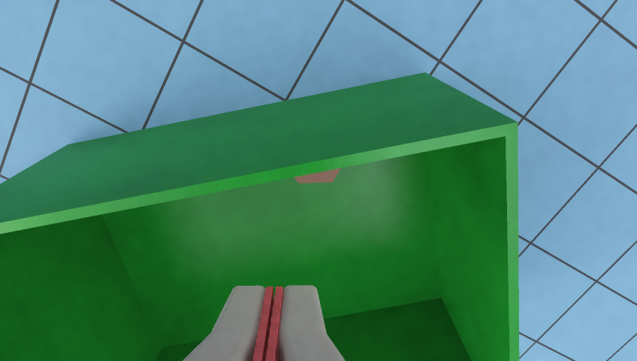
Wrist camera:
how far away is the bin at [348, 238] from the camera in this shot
0.206 m
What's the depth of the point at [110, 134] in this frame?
0.185 m
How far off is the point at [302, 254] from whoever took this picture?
0.209 m
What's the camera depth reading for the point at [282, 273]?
0.213 m
